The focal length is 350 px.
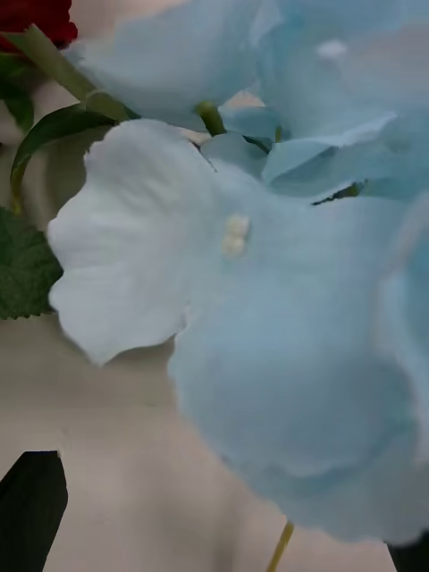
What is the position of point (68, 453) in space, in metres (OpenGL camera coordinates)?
(-0.058, -0.068, -0.143)

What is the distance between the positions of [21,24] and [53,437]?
15.2cm

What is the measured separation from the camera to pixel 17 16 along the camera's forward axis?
114 millimetres

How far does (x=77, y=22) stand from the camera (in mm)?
144

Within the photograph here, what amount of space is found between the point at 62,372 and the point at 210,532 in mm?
87

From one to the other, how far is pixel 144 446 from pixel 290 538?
67 millimetres

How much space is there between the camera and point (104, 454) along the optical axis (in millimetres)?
142

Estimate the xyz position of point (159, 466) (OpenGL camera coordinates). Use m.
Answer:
(-0.020, -0.072, -0.140)

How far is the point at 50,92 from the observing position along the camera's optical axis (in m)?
0.14

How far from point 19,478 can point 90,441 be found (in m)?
0.06

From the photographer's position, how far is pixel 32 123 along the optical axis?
5.71 inches

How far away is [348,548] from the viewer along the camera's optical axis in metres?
0.13

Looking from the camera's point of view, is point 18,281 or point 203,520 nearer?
point 18,281

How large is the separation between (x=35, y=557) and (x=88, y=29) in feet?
0.59

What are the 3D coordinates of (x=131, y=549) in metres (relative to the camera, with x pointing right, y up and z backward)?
(-0.032, -0.106, -0.140)

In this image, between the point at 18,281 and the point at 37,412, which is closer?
the point at 18,281

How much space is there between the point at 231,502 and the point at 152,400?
51 millimetres

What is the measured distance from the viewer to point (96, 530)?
141 millimetres

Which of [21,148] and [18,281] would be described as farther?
[21,148]

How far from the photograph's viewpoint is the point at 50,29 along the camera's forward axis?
0.408 feet

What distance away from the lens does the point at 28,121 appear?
14.5 cm
